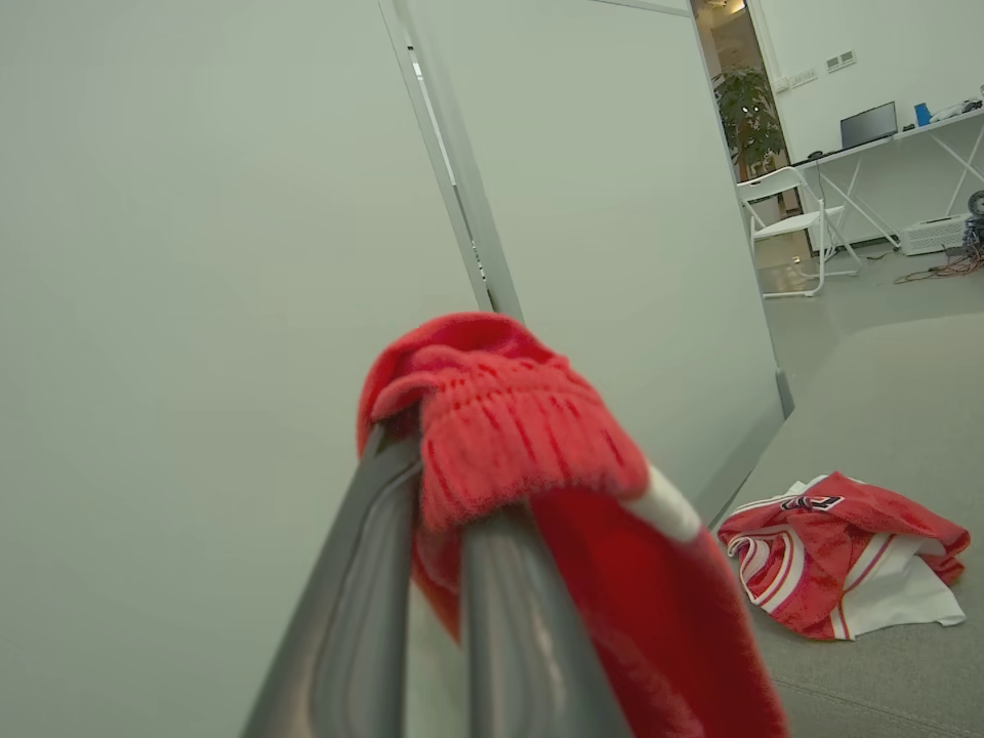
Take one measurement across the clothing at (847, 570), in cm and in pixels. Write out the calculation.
Physical size ≈ 15.0 cm
Edges: (834, 472), (857, 635)
Size in pixels = √((857 - 834)² + (635 - 472)²) = 165 px
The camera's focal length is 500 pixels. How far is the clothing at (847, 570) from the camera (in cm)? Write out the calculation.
Distance from the camera = focal length × physical size / size in pixels = 500 × 15.0 / 165 = 45.5 cm
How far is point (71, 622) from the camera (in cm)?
42.2
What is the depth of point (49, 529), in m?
0.418
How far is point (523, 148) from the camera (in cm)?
84.3
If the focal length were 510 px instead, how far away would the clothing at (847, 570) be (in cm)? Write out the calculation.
Distance from the camera = focal length × physical size / size in pixels = 510 × 15.0 / 165 = 46.4 cm
